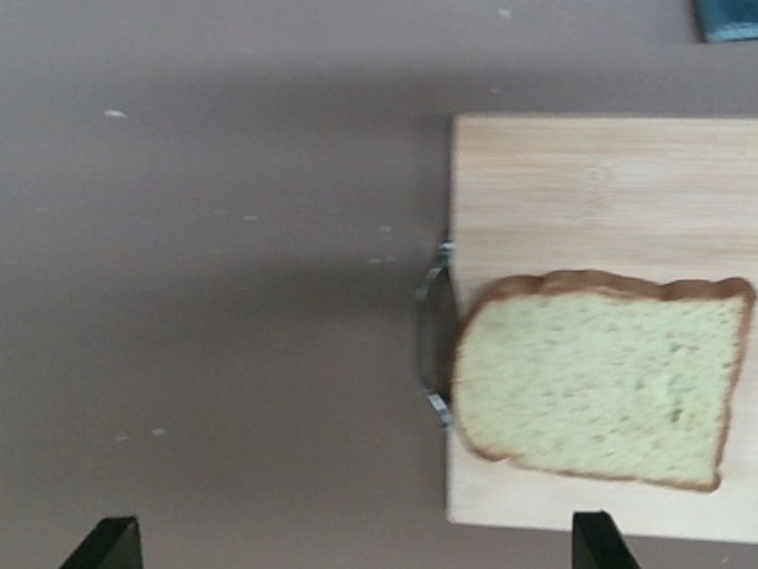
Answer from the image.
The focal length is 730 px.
<question>Is the width of the slice larger than 0.2 meters?</question>
<answer>no</answer>
<question>To place the slice at the horizontal centre of the image, should we move it left or right?</question>
<answer>left</answer>
